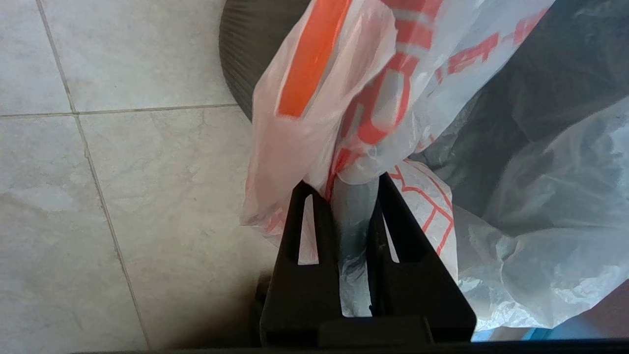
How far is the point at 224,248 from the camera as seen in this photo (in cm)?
44.6

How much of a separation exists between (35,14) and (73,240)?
0.231 meters

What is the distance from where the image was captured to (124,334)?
1.471 feet

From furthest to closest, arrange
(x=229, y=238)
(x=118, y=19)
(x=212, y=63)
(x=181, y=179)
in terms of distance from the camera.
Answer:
(x=229, y=238) > (x=181, y=179) > (x=212, y=63) > (x=118, y=19)

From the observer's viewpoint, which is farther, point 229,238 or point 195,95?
point 229,238

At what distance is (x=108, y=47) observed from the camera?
0.289 metres

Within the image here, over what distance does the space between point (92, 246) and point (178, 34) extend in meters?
0.262

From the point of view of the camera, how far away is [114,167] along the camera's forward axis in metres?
0.340

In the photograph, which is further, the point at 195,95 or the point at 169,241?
the point at 169,241

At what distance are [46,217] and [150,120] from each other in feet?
0.500

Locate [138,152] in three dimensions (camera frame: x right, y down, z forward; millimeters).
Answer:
(-188, -31, 342)

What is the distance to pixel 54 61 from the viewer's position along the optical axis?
27.9cm

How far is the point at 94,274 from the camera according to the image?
0.388m

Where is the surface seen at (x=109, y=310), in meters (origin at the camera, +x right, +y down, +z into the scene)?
(-0.271, 0.172, 0.420)

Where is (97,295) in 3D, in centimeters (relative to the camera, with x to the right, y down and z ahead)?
(-27.6, 14.5, 40.3)

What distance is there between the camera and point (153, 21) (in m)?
0.293

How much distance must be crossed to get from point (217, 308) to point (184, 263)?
11.0cm

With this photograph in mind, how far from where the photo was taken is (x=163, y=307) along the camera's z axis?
0.452m

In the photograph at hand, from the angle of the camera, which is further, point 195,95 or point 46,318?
point 46,318

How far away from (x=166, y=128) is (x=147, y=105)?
0.030 metres

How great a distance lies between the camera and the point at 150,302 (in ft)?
1.445

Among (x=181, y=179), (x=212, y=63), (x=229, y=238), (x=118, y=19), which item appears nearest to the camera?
(x=118, y=19)
